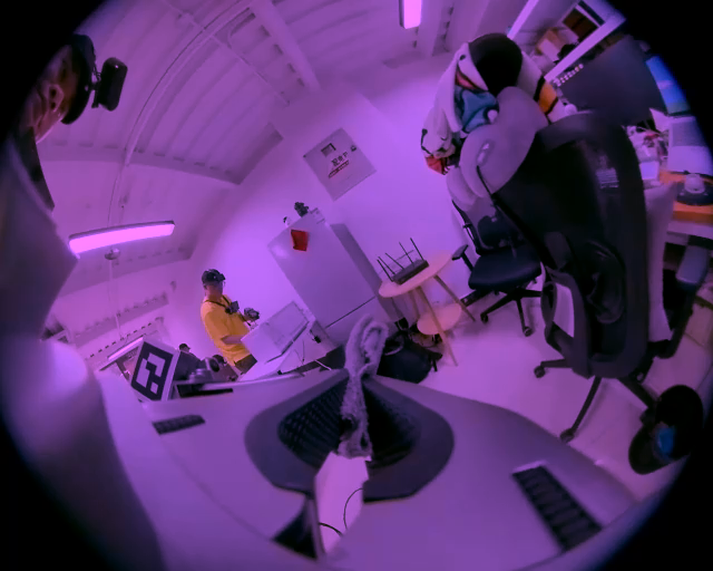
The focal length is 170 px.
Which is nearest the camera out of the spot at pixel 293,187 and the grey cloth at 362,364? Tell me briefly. The grey cloth at 362,364 is the nearer one.
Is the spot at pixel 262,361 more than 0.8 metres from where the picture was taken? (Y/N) Y
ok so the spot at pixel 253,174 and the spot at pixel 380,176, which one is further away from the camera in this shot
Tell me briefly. My answer is the spot at pixel 253,174.
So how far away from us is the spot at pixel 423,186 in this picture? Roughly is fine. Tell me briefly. Depth: 1.4 metres.
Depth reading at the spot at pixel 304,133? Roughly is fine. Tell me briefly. 1.4 metres.
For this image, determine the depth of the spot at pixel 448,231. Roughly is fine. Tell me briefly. Its depth is about 1.4 metres.
